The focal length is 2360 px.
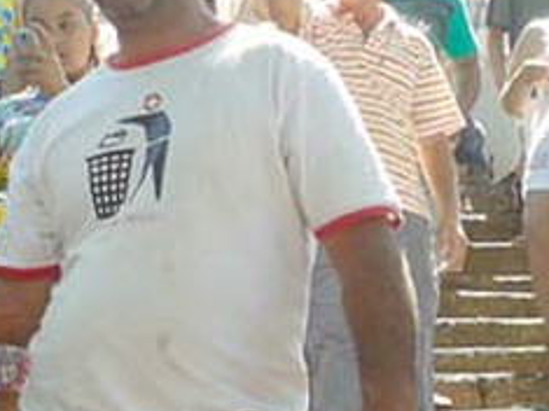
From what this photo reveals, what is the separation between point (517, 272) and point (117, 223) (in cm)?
679

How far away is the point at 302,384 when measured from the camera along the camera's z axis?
3.90m

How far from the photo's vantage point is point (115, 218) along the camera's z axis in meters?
3.82

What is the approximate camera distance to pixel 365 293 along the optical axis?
3.69 m

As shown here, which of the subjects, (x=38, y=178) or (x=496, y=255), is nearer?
(x=38, y=178)

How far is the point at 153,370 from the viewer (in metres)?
3.77

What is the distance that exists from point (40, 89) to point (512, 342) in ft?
10.0

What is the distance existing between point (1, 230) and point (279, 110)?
0.60 metres

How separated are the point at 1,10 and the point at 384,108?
2.79 m

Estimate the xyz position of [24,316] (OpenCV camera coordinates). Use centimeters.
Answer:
(-43, 19, 407)

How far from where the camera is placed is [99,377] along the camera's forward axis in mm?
3815

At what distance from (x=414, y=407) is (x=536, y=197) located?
1.82 meters

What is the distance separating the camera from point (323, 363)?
24.2 feet

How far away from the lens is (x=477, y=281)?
10.3m

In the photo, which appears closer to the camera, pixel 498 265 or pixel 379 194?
pixel 379 194

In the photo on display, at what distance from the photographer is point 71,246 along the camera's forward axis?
3.94 meters

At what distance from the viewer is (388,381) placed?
11.9 ft

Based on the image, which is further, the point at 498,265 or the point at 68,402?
the point at 498,265

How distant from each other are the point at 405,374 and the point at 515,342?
6014 mm

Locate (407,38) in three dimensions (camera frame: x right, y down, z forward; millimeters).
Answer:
(433, -543, 7661)

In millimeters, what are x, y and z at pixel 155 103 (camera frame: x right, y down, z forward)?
(-193, -165, 3832)
